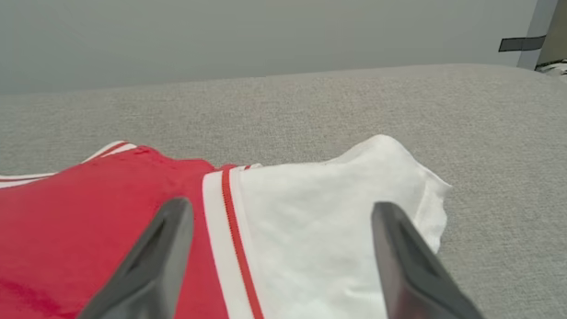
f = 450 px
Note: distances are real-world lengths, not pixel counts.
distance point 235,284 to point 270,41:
49 centimeters
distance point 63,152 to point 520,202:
28 centimeters
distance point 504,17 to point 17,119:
61 centimeters
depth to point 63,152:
29 centimeters
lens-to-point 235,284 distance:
17 centimeters
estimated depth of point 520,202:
26 centimeters
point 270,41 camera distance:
62 centimeters
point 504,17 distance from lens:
63 centimeters
